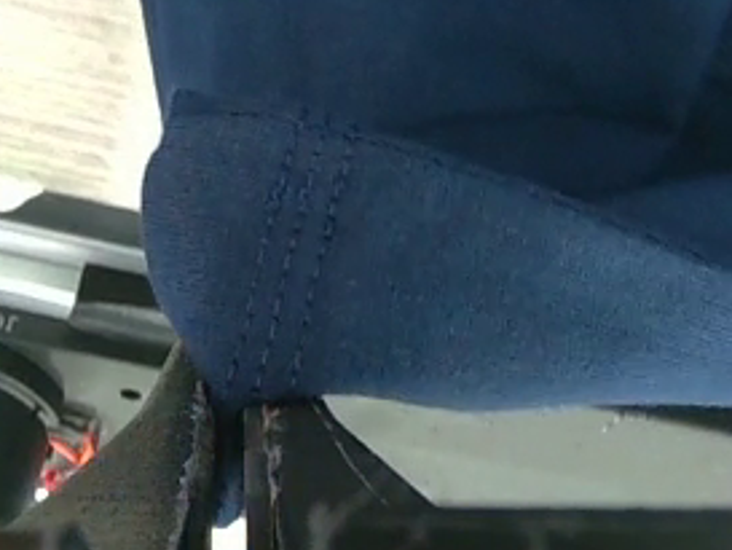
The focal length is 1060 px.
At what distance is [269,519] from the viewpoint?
0.277 feet

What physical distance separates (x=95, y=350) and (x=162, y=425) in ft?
0.616

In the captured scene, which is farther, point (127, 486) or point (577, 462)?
point (577, 462)

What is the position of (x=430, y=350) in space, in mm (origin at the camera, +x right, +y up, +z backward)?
(8, -10, -140)

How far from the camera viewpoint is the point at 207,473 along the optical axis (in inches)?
3.68

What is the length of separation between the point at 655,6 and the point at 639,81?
0.018 metres

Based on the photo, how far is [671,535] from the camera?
0.115ft

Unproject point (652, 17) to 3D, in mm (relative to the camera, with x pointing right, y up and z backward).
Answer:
(53, 48, -200)

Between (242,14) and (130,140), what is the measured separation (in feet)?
0.159

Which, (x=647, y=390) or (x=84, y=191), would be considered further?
(x=84, y=191)

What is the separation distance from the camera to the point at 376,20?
200mm

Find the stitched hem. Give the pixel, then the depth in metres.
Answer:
(290,250), 0.136 metres

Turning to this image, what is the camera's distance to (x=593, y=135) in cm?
22.1

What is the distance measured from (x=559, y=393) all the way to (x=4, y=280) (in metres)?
0.170

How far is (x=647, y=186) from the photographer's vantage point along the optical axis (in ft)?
0.735

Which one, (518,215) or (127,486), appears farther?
(518,215)

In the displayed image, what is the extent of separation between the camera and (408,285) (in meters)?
0.139

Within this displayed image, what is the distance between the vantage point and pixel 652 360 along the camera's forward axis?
155 millimetres
